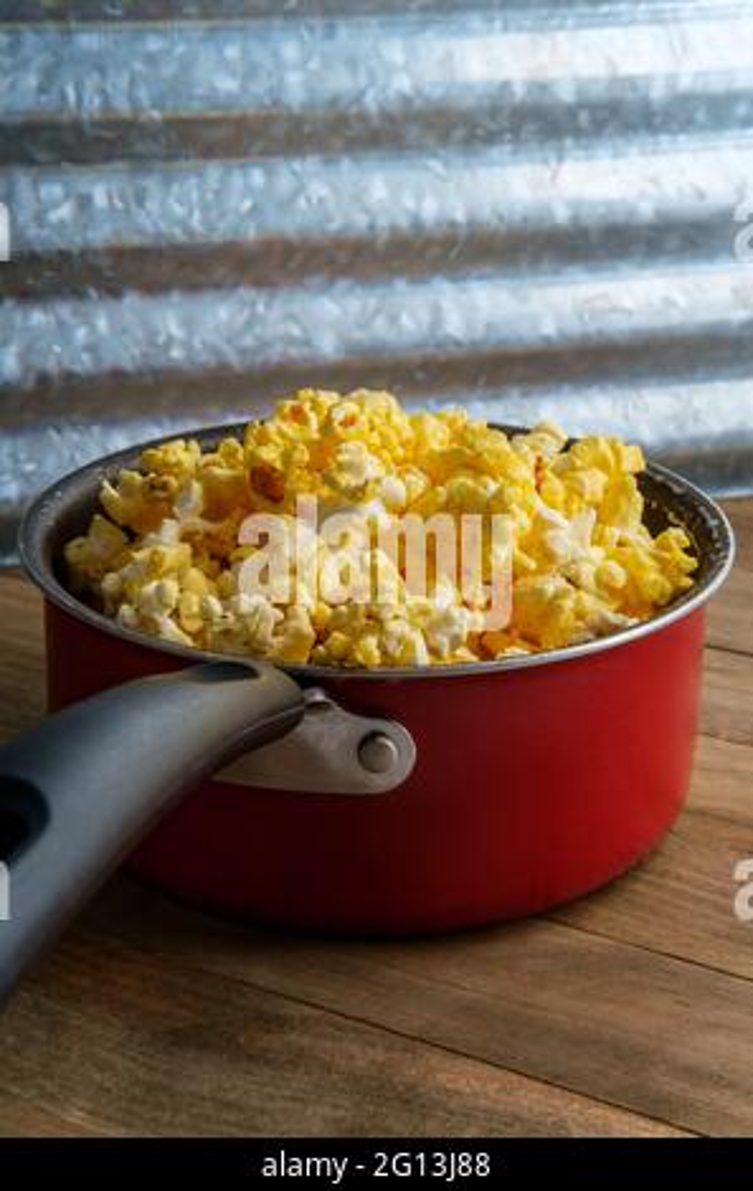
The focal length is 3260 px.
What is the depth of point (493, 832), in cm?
75.2
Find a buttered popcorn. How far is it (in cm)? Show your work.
Location: (381, 477)
Opposite edges: (67, 548), (685, 538)
Span in pixels = √((685 − 67)² + (548 − 538)²) = 618 px
Real span ≈ 15.1 cm
Distance from the camera = focal length × real span ÷ span in pixels = 3260 × 15.1 ÷ 618 = 79.7 cm
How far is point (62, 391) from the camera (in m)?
1.01
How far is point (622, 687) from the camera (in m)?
0.76
